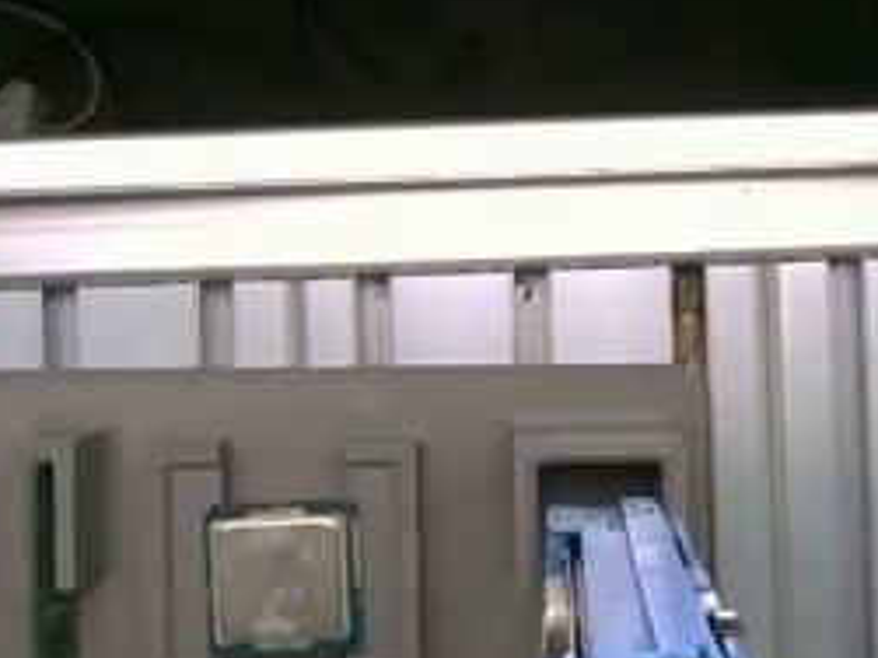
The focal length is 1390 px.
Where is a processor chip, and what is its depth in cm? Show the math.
Pixel: (285, 586)
Edge pixels: (281, 505), (281, 652)
Apparent span = 652 - 505 = 147 px
Real span ≈ 3.5 cm
Depth = focal length · real span / apparent span = 1390 · 3.5 / 147 = 33.1 cm
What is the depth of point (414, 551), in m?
0.332
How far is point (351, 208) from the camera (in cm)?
35.2
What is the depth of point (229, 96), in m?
1.190
